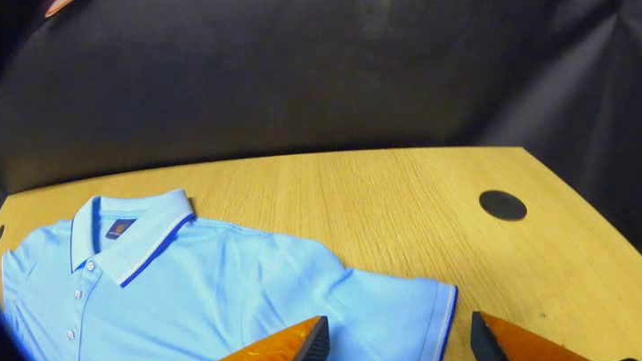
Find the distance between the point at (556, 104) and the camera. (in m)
0.352 m

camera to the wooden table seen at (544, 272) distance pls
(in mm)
155 mm

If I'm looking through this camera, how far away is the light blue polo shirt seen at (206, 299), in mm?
167 mm

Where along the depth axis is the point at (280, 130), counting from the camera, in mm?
325 mm

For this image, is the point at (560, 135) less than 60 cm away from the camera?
yes

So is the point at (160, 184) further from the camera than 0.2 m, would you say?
yes

